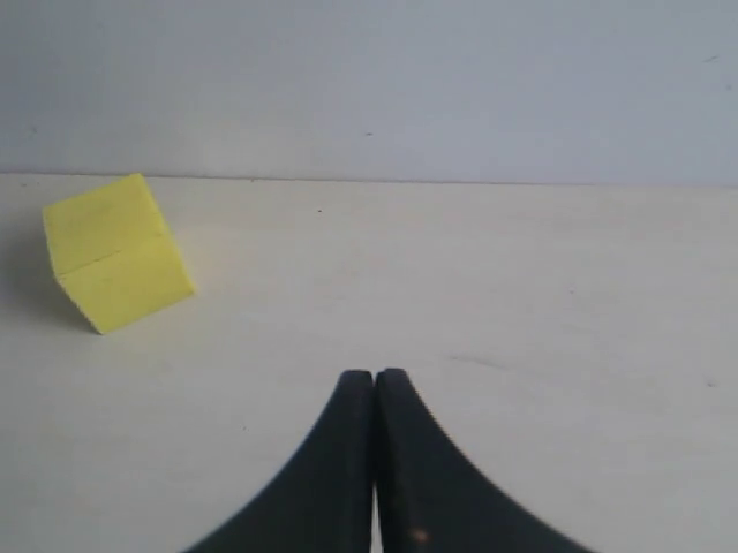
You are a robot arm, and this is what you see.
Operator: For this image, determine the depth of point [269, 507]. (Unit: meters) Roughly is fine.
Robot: 0.07 meters.
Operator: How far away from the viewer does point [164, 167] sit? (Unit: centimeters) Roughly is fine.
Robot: 43 centimeters.
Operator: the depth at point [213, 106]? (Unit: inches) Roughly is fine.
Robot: 15 inches.
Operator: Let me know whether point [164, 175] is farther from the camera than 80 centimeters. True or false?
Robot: False.
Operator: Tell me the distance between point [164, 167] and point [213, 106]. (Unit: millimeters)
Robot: 79 millimeters.
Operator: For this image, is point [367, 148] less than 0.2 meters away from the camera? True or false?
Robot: False.
